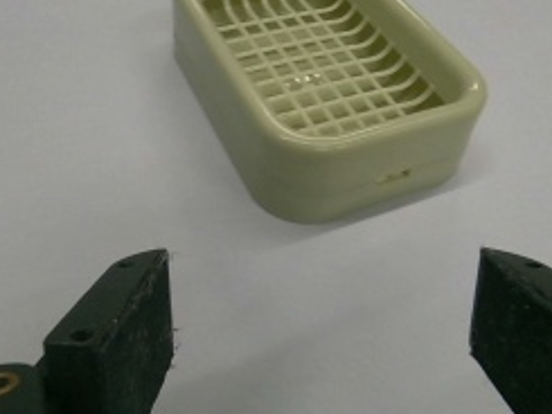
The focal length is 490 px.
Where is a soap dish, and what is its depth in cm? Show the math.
Location: (341, 93)
Edges: (201, 103), (483, 103)
Size in the image = 483 − 201 = 282 px
Physical size ≈ 10.1 cm
Distance from the camera = focal length × physical size ÷ size in the image = 490 × 10.1 ÷ 282 = 17.5 cm
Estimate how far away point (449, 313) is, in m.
0.152
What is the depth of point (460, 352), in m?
0.144
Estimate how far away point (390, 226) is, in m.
0.170
